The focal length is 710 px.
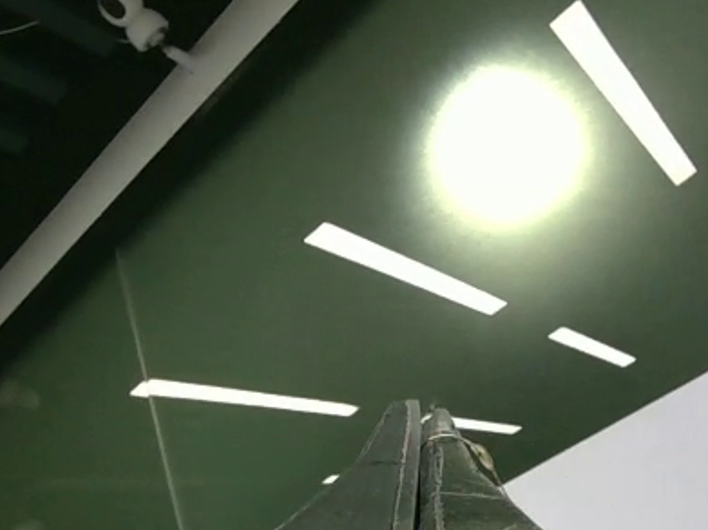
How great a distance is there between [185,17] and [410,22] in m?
0.499

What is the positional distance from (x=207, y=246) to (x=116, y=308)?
0.297 meters

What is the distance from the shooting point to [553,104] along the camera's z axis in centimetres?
119.0

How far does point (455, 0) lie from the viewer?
1.247m

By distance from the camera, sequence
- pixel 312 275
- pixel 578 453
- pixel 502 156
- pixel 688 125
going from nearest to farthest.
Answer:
pixel 578 453 → pixel 688 125 → pixel 502 156 → pixel 312 275

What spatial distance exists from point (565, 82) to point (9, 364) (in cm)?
149.4

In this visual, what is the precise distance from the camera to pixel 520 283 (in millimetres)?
1224

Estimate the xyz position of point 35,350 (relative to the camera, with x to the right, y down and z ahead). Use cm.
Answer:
(-78.0, 21.2, 178.9)

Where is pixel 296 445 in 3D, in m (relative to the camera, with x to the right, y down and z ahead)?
(-0.119, 0.376, 1.454)

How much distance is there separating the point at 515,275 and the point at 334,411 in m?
0.458

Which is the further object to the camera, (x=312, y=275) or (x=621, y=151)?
(x=312, y=275)

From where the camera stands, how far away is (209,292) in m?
1.523

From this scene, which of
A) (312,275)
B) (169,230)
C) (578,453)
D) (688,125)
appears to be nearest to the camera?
(578,453)

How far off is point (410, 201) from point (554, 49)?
35.6 cm

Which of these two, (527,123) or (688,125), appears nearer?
(688,125)

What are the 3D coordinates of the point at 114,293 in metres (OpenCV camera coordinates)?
(-0.540, 0.069, 1.656)

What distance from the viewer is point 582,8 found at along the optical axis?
115.0cm

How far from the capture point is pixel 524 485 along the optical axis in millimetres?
739

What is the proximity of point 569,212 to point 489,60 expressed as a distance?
293mm

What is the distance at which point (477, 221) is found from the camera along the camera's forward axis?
1.254 m

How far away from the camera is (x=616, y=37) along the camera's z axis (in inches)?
42.02

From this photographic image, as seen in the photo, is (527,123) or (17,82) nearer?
(527,123)

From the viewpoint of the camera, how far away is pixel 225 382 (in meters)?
1.508
